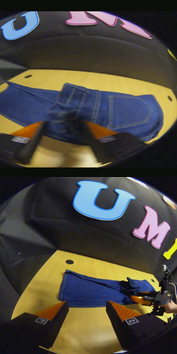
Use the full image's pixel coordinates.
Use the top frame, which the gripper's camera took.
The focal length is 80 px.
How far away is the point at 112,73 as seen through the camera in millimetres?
408

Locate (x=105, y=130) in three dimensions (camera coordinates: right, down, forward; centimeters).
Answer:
(2.9, 6.7, 10.3)

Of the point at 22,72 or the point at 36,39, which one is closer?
the point at 36,39

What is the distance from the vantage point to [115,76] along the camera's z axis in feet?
1.320

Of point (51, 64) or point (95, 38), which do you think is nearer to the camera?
point (95, 38)

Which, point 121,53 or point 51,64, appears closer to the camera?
point 121,53

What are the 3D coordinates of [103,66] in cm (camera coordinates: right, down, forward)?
(7.7, -11.8, 38.5)

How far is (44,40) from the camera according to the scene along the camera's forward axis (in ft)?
0.986

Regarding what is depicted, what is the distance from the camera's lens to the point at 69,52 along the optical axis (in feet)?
1.151

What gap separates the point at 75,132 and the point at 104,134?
6.3 cm

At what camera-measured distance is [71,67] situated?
0.428 meters

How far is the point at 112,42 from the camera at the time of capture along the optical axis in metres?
0.277

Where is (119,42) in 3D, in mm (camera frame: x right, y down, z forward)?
(147, -207, 271)

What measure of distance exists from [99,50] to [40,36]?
29.6 centimetres

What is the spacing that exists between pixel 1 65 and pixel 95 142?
2.363ft

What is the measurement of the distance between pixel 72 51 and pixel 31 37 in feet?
0.831

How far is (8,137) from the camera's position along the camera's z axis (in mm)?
37

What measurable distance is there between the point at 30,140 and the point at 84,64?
40.0cm

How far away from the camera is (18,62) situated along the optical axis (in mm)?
371

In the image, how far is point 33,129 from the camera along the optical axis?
0.268 ft

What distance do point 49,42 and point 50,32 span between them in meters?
0.065
